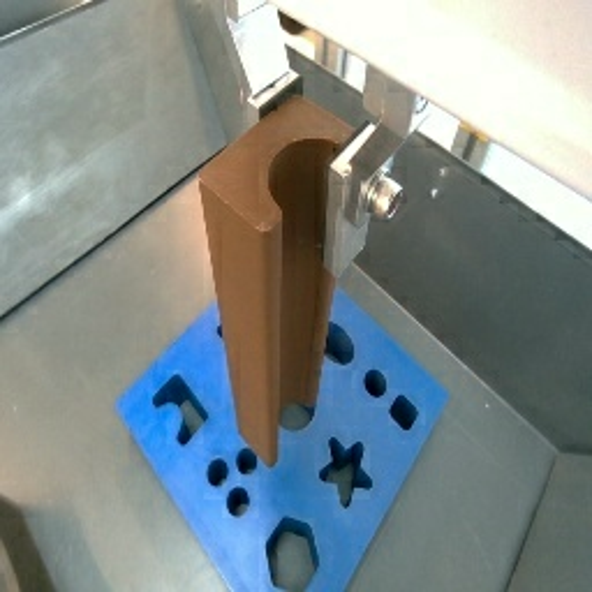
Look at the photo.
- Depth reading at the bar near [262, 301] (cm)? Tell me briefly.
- Close to 12.1 centimeters.
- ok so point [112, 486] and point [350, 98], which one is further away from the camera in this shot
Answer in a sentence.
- I'd go with point [350, 98].
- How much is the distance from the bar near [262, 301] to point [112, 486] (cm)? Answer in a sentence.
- I'd say 31.5 centimeters.
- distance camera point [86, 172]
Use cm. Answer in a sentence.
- That's 46.5 centimeters.
